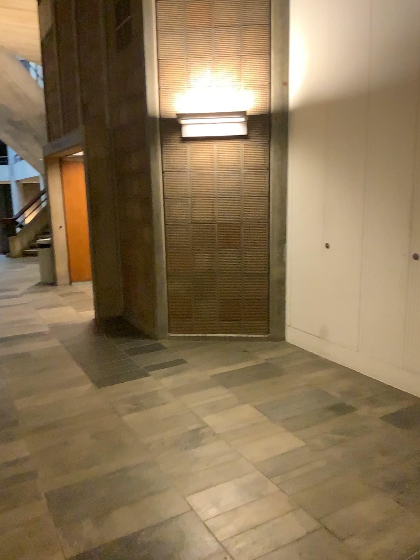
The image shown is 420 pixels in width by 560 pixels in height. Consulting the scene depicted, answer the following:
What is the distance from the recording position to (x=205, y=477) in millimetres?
2465

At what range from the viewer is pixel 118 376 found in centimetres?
385

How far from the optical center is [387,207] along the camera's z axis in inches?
134

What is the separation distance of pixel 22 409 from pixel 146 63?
3166mm

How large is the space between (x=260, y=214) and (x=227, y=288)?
0.81 metres

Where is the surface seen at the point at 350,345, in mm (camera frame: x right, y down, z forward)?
(1180, 601, 3885)

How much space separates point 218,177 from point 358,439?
2673 millimetres

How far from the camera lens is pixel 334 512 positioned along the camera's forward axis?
85.7 inches

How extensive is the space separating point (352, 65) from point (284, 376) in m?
2.48

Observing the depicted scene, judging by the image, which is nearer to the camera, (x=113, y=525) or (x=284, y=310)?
(x=113, y=525)

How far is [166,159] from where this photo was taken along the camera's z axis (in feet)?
14.7

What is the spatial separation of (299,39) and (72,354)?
3.49m

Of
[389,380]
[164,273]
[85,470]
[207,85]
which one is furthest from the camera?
[164,273]

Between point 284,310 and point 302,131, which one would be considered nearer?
point 302,131

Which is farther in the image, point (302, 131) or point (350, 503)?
point (302, 131)

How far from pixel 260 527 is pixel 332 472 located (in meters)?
0.59

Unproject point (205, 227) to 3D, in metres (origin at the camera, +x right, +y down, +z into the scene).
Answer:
(-0.03, -0.46, 4.57)

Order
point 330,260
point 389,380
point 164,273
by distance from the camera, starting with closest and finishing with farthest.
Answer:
point 389,380 → point 330,260 → point 164,273

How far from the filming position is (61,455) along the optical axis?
270 cm

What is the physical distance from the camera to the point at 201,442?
281 cm

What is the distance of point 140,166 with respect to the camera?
454 centimetres

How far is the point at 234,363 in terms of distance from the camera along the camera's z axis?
4.09m

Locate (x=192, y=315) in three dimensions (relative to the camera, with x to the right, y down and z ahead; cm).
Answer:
(-17, 42, 475)
